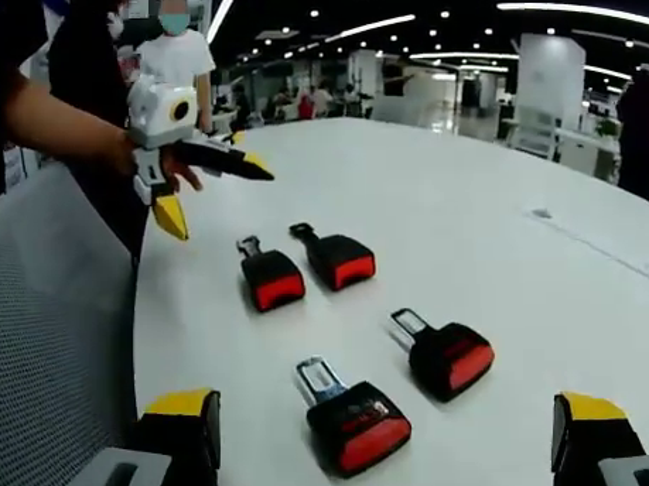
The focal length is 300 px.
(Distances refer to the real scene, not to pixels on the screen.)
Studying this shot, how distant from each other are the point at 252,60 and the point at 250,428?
282.80 inches

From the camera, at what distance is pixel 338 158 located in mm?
783

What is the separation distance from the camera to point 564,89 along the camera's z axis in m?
3.009

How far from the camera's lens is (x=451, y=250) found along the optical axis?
13.75 inches

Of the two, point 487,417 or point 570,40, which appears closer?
point 487,417

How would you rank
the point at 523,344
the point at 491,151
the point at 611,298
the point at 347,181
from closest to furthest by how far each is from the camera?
the point at 523,344 < the point at 611,298 < the point at 347,181 < the point at 491,151

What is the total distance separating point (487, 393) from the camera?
175mm

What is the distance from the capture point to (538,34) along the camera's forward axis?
2949mm

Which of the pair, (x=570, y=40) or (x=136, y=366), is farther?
(x=570, y=40)

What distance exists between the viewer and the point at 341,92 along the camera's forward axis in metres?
5.631

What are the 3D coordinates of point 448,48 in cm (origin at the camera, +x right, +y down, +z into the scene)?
(242.9, -417.6, 497.2)

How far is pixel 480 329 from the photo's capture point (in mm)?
232

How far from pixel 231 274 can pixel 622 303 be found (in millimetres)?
477

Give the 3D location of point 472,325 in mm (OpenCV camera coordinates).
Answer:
(131, 75, 238)

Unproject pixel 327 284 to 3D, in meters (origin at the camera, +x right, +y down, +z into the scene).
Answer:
(0.002, 0.042, 0.300)

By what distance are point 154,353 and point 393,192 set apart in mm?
463

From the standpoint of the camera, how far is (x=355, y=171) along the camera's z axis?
669mm

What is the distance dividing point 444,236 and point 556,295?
0.172m

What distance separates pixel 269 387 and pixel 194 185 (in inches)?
11.51

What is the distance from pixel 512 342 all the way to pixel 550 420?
0.274 feet

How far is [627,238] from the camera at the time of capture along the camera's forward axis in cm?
34.6

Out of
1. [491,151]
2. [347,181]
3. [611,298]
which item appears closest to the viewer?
[611,298]

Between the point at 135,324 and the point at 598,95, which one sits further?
the point at 598,95
